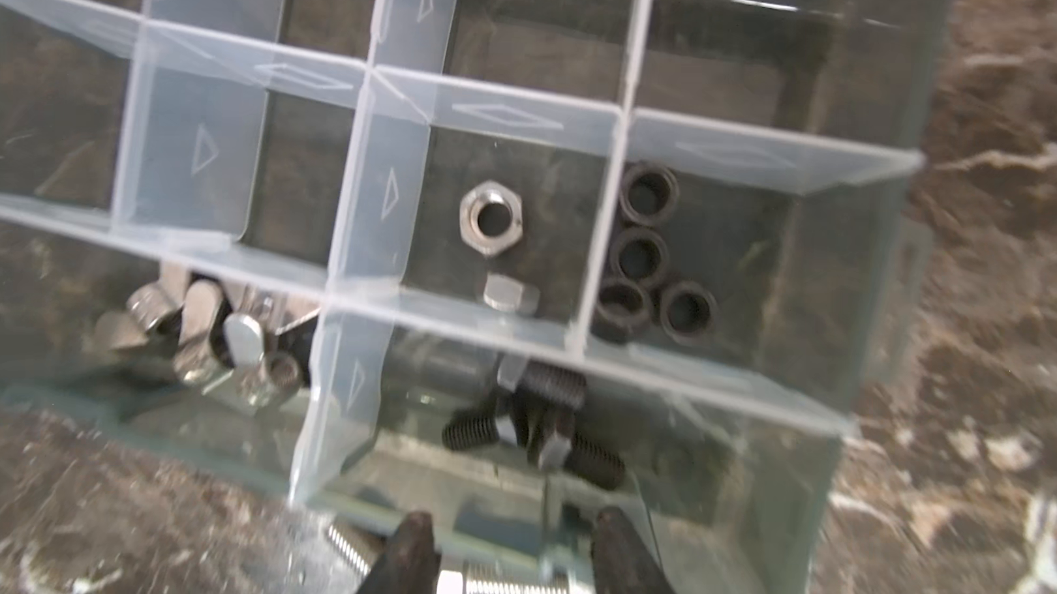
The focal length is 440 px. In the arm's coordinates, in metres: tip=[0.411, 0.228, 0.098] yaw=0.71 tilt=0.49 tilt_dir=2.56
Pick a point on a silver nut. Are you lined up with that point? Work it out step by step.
Silver nut: pixel (490, 210)
Going straight down, the gripper lands at: (538, 439)
Offset right in the picture ≈ -0.021 m
Offset up in the picture ≈ 0.078 m
Picture right, in the arm's axes = (cos(yaw), sin(yaw)) = (cos(0.71), sin(0.71)) = (0.758, 0.652)
Picture up, in the arm's axes = (-sin(yaw), cos(yaw)) = (-0.652, 0.758)
Move = offset right * picture right + offset up * picture up = -0.021 * (0.758, 0.652) + 0.078 * (-0.652, 0.758) = (-0.067, 0.045) m
New position = tip + move = (0.411, 0.228) + (-0.067, 0.045) = (0.344, 0.273) m
Length of the move = sqrt((-0.067)^2 + 0.045^2) = 0.081 m
Lined up (within 0.02 m)? 0.081 >= 0.02, so no
